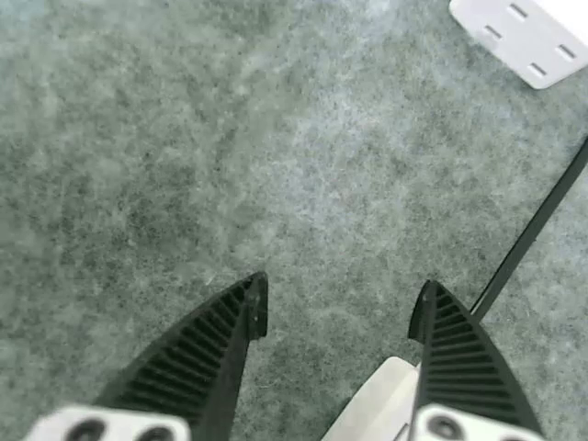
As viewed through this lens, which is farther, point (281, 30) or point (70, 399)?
point (281, 30)

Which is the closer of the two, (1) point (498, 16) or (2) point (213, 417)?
(2) point (213, 417)

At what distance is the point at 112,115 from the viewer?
5.04 inches

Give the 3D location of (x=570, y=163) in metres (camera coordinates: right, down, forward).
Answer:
(0.105, -0.023, 0.164)

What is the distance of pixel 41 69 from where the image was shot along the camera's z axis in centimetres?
12.4

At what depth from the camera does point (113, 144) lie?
0.128m

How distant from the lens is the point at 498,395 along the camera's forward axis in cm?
8.2

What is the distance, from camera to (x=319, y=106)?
0.143m

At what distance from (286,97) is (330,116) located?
1.6 cm

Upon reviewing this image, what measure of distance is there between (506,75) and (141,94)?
0.435 feet

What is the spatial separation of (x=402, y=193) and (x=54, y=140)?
11.3 centimetres

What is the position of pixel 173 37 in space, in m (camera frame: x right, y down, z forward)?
(-0.042, -0.059, 0.133)

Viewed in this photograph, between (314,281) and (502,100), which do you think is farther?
(502,100)

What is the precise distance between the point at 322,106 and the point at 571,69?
0.282ft

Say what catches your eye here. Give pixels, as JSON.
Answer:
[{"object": "black cord", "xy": [533, 231]}]

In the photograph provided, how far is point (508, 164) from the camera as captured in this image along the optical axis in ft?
0.517

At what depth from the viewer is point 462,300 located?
150mm

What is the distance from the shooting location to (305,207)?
13.9 cm
